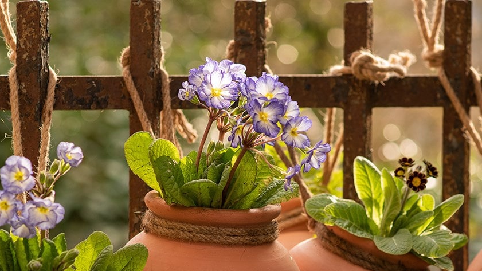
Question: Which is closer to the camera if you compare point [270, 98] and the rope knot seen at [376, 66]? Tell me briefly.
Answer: Between point [270, 98] and the rope knot seen at [376, 66], the lens is nearest to point [270, 98].

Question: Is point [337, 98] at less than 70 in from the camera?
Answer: Yep

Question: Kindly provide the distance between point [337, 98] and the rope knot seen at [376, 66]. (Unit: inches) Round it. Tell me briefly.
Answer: The straight-line distance between point [337, 98] and the rope knot seen at [376, 66] is 2 in.

